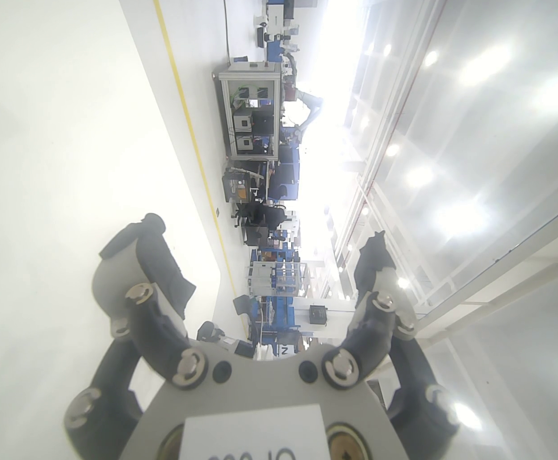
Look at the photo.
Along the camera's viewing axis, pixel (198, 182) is 8 feet out.
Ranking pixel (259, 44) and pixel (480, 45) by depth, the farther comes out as pixel (259, 44).
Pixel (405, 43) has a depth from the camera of 17 feet.
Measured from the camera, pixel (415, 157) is 18 feet away.
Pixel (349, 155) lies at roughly 24 feet from the camera.
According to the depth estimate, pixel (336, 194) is 25 feet from the camera.
